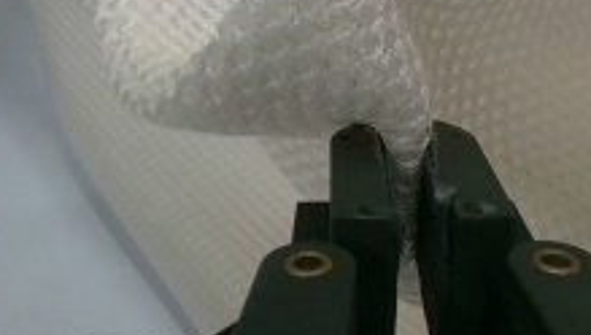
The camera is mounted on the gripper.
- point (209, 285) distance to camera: 8.7 in
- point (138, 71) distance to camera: 5.4 in
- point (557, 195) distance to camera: 5.6 in
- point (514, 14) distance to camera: 4.9 in
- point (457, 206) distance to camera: 3.0 in
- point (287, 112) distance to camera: 4.6 in
